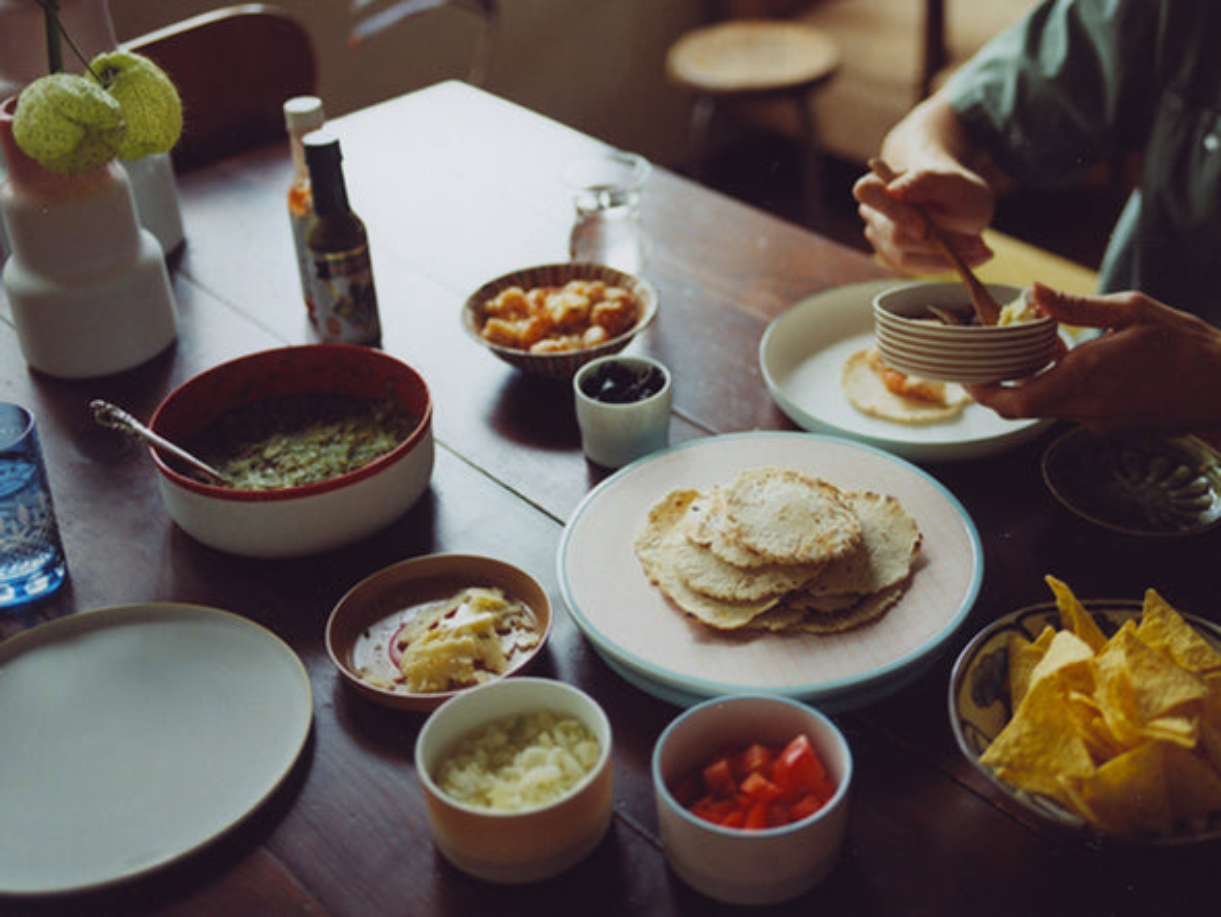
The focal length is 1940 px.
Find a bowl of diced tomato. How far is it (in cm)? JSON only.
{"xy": [752, 797], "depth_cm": 105.3}
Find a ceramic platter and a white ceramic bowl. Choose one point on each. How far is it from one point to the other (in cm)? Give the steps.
Ceramic platter: at (764, 657), depth ≈ 116.8 cm
White ceramic bowl: at (307, 501), depth ≈ 125.1 cm
Gap in the image plane ≈ 30.2 cm
Depth gap = 125.1 − 116.8 = 8.3 cm
Total distance = √(gap in the image plane² + depth gap²) = √(30.2² + 8.3²) = 31.3 cm
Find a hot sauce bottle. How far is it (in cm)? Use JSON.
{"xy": [301, 185], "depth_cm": 151.7}
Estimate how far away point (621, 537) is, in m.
1.269
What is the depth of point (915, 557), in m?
1.233
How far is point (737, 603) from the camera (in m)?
1.191
